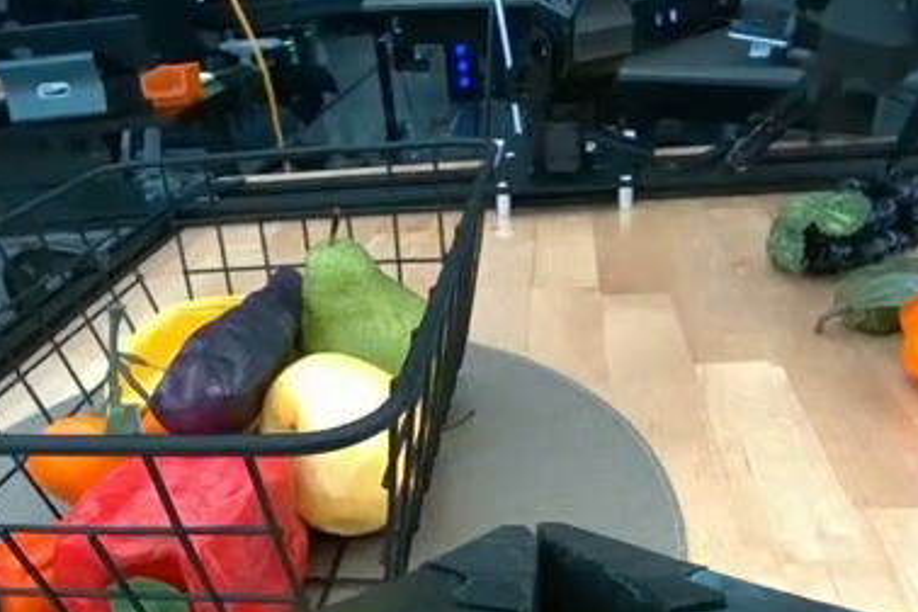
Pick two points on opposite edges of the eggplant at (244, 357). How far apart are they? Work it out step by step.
Actual size ≈ 3.6 cm
Edges: (200, 330), (274, 377)
Apparent size = √((274 - 200)² + (377 - 330)²) = 88 px
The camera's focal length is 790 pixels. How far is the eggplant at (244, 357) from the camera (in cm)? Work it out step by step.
Depth = focal length · actual size / apparent size = 790 · 3.6 / 88 = 32.3 cm
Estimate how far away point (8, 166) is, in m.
2.230
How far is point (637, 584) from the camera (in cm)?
7.3
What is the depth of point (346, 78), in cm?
264.9
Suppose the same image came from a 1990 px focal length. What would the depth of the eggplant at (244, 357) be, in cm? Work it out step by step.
Depth = focal length · actual size / apparent size = 1990 · 3.6 / 88 = 81.4 cm
